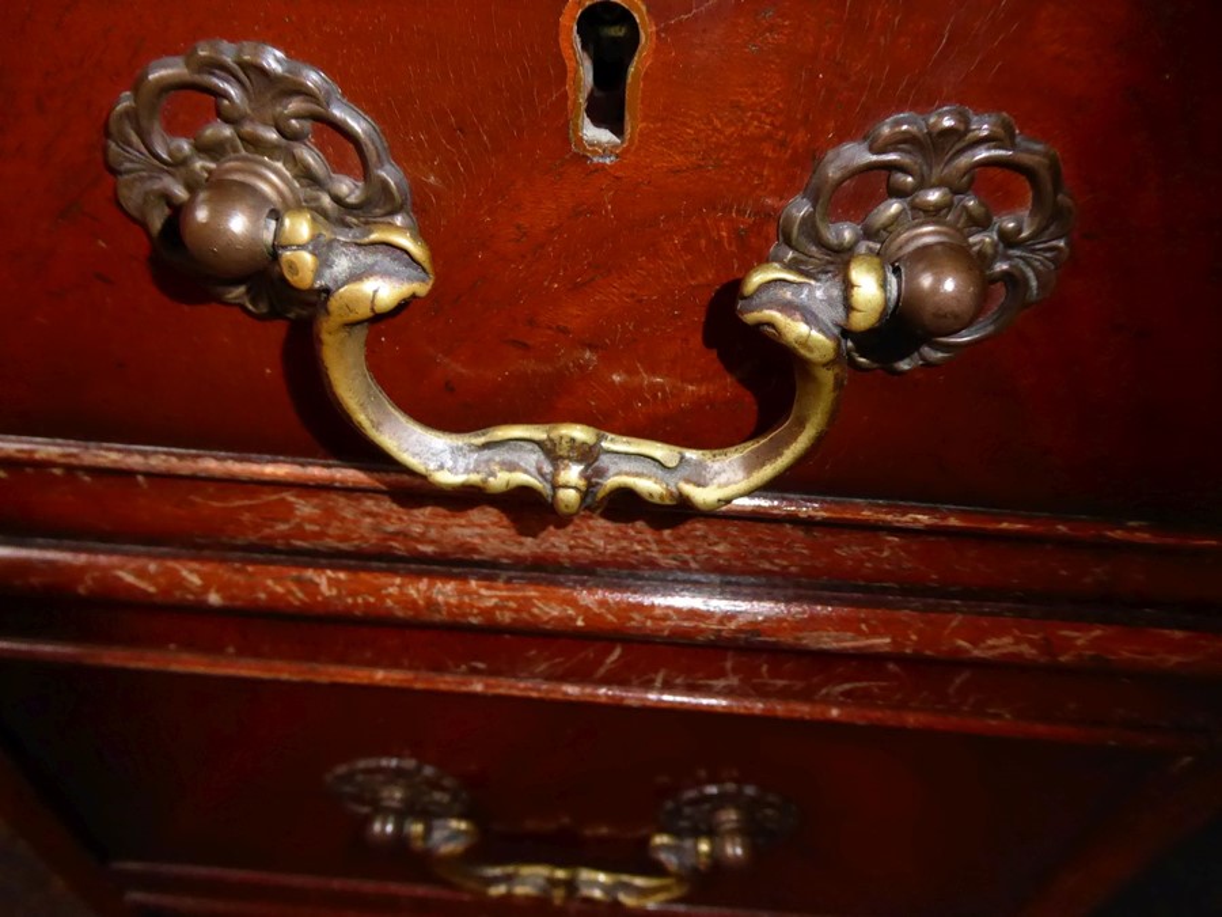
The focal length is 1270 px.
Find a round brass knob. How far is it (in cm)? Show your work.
Position in the image: (236, 216)
Opposite edges: (201, 271), (272, 162)
Size in the image = √((272 − 201)² + (271 − 162)²) = 130 px
Actual size ≈ 1.7 cm
Depth = focal length × actual size ÷ size in the image = 1270 × 1.7 ÷ 130 = 16.6 cm
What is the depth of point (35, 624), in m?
0.231
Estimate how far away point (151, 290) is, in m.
0.191
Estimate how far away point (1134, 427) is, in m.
0.195
